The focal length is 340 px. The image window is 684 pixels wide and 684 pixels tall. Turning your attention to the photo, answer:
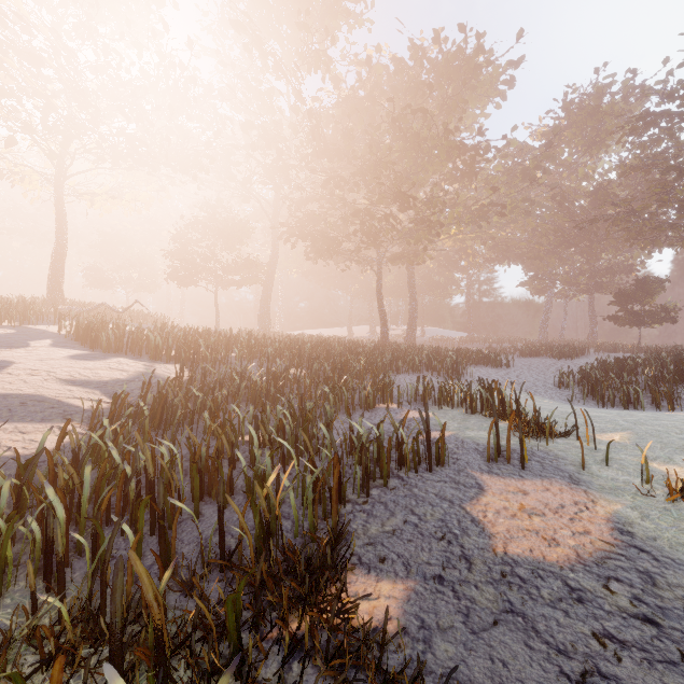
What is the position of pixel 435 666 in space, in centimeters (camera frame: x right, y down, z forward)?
(74, 256, 273)

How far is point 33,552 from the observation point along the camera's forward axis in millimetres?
3869

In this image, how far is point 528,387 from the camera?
18734 mm

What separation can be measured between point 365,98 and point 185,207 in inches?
1487

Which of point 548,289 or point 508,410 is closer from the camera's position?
point 508,410

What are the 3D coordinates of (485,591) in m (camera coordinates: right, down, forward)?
(1.45, 2.53, 3.49)

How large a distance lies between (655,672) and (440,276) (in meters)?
68.8

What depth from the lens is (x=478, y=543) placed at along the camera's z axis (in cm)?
430

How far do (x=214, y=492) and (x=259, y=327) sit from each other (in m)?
35.4

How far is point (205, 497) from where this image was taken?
581 centimetres

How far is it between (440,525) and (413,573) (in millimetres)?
1103

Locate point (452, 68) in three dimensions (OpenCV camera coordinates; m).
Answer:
(11.67, -28.76, 36.14)

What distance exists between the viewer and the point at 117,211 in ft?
177

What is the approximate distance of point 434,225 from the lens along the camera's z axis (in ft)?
98.3

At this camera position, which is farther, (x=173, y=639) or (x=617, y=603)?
(x=617, y=603)

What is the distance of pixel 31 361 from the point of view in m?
11.4

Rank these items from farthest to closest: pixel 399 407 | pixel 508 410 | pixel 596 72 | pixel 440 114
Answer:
pixel 596 72, pixel 440 114, pixel 399 407, pixel 508 410

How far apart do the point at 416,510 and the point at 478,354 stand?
24.2 m

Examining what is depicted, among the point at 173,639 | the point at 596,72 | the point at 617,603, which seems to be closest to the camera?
the point at 173,639

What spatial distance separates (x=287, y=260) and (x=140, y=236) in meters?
21.7

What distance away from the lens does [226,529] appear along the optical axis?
15.8 feet

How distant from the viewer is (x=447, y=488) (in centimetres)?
585

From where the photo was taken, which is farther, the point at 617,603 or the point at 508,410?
the point at 508,410
